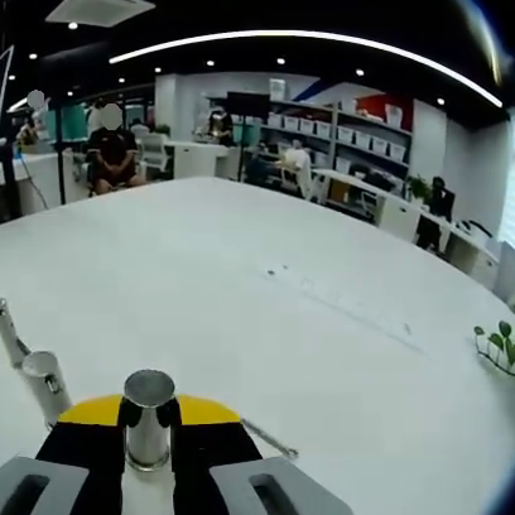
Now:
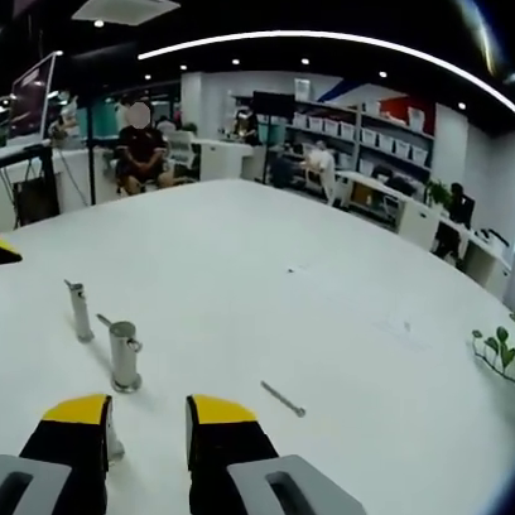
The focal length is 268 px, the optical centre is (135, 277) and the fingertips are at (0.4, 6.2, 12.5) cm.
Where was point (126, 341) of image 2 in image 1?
[45, 379]
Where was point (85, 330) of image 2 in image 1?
[16, 352]
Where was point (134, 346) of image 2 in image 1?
[53, 386]
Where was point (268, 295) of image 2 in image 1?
[244, 303]
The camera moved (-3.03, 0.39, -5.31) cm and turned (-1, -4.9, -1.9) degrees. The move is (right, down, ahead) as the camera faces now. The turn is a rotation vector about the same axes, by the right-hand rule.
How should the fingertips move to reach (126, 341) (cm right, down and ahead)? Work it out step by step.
In image 1: (45, 379)
Lens distortion: too large to triangulate
Depth by eye: about 18.1 cm
Right of the camera = (x - centre x) * depth / focal length = (126 - 135) * 18.1 / 268 = -0.6 cm
Down from the camera = (y - centre y) * depth / focal length = (341 - 277) * 18.1 / 268 = 4.3 cm
From the fingertips = (right, down, depth) - fingertips = (-0.6, 4.3, 18.1) - (0.4, 6.2, 12.5) = (-1.0, -1.9, 5.6) cm
Would closing now pinch that exact spot? no
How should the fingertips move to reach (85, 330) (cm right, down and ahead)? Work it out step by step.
In image 1: (16, 352)
Lens distortion: too large to triangulate
Depth by eye: about 25.8 cm
Right of the camera: about -5.0 cm
Down from the camera: about 5.2 cm
From the fingertips = (right, down, depth) - fingertips = (-5.0, 5.2, 25.8) - (0.4, 6.2, 12.5) = (-5.4, -1.0, 13.3) cm
Would closing now pinch that exact spot? no
